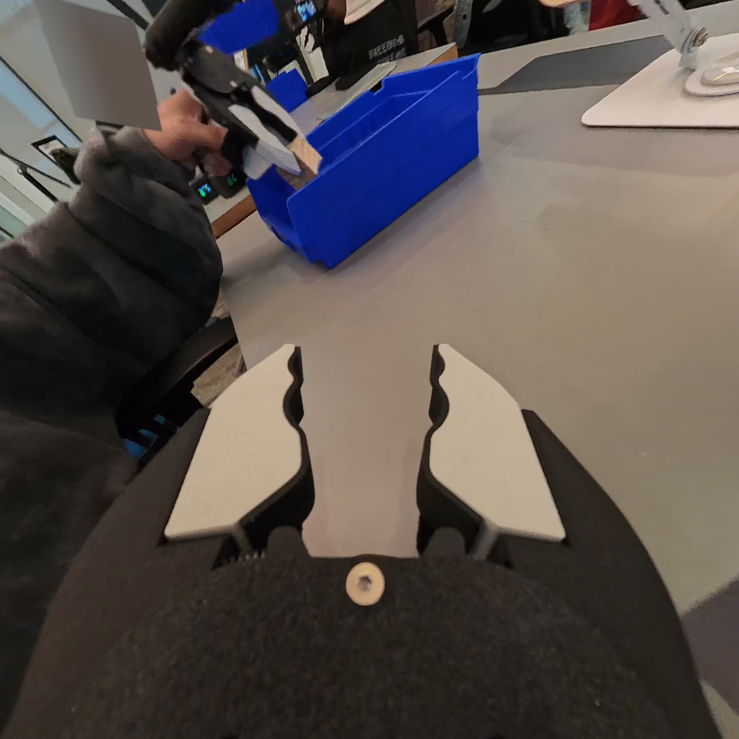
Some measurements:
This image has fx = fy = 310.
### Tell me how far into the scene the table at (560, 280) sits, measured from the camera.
About 251 mm.

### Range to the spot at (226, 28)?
About 502 mm.

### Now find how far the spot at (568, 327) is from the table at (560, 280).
About 52 mm.

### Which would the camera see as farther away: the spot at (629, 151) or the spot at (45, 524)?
The spot at (629, 151).

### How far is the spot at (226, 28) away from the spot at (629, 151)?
About 624 mm.

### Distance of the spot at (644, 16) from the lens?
About 1712 mm.

